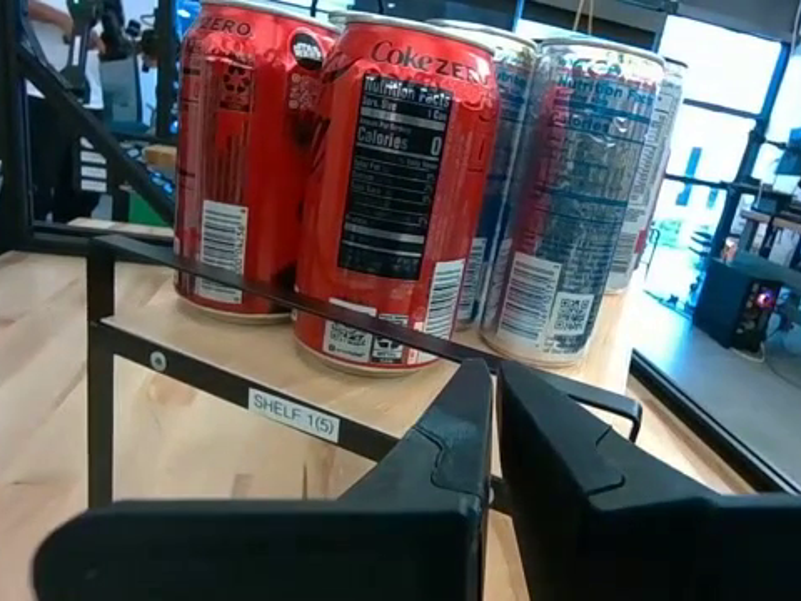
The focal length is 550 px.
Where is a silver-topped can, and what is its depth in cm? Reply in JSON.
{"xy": [594, 82], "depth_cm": 21.2}
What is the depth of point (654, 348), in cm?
304.7
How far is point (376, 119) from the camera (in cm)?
17.1
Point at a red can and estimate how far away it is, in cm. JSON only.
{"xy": [409, 107], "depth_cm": 17.0}
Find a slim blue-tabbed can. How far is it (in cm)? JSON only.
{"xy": [516, 50], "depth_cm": 22.9}
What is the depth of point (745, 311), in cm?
333.2
